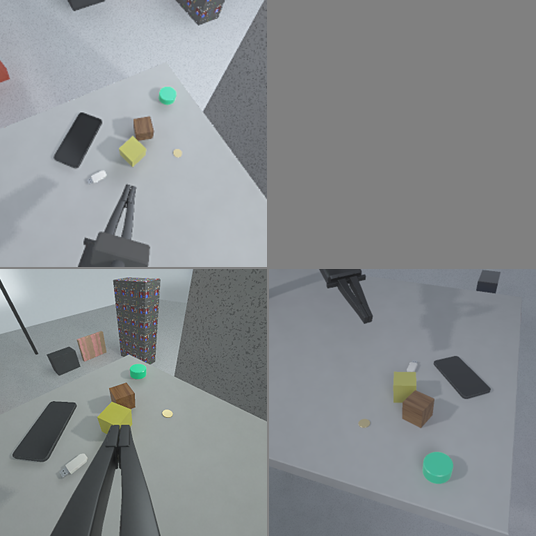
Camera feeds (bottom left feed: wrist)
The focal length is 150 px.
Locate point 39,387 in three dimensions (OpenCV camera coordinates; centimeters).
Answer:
(-117.7, -18.8, 183.3)

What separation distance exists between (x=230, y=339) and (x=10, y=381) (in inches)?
96.60

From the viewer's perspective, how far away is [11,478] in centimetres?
24.2

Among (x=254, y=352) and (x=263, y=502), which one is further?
(x=254, y=352)

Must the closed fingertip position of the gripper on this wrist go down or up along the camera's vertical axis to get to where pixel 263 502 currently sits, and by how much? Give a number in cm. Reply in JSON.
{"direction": "down", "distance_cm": 10.6}

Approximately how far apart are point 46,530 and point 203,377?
30.31 inches

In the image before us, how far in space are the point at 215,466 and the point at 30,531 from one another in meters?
0.282

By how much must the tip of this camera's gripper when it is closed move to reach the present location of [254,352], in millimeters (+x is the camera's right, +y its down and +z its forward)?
(439, -206, 404)

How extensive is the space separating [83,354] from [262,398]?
211.6cm

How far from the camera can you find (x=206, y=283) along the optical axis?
1.786 ft

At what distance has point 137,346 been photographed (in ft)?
6.332

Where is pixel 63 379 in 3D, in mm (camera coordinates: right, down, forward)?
(-914, -296, 1929)

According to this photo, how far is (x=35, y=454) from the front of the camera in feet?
0.860

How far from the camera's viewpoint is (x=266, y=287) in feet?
1.465

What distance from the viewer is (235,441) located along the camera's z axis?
10.92 inches

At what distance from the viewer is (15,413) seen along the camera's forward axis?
34.9 centimetres

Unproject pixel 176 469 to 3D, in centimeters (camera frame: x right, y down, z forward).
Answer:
(7.0, 10.8, 24.5)

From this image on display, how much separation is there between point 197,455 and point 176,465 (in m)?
0.042

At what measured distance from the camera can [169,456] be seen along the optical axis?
26.0 centimetres

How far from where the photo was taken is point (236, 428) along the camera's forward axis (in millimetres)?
296

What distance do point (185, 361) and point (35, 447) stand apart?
731 mm
